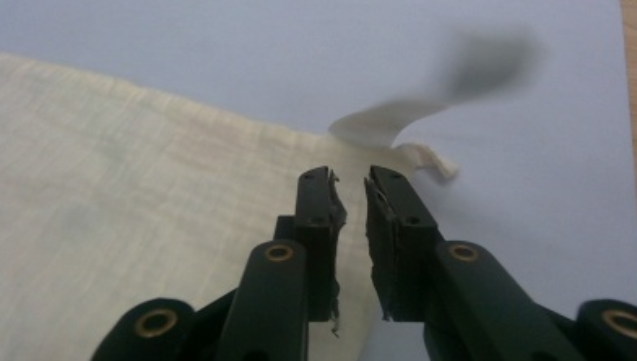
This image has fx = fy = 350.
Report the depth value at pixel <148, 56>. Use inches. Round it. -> 8in
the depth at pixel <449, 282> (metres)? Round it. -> 0.06m
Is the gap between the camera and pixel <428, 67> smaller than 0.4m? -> yes
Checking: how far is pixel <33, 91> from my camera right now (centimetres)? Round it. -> 19cm
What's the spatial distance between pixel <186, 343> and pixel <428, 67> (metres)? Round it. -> 0.19m
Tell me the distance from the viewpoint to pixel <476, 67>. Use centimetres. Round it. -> 20cm
